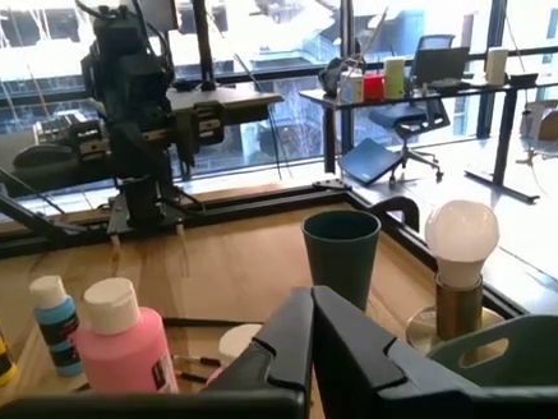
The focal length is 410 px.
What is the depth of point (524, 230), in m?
2.44
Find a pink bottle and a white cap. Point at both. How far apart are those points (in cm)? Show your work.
Pink bottle: pixel (120, 339), depth ≈ 23.1 cm
White cap: pixel (111, 300), depth ≈ 22.5 cm
Gap in the image plane ≈ 2.3 cm
Depth gap = 23.1 - 22.5 = 0.6 cm
Total distance = √(gap in the image plane² + depth gap²) = √(2.3² + 0.6²) = 2.4 cm
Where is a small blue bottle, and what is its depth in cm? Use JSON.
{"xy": [55, 312], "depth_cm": 37.7}
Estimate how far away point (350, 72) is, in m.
2.33
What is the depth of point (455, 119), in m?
4.06
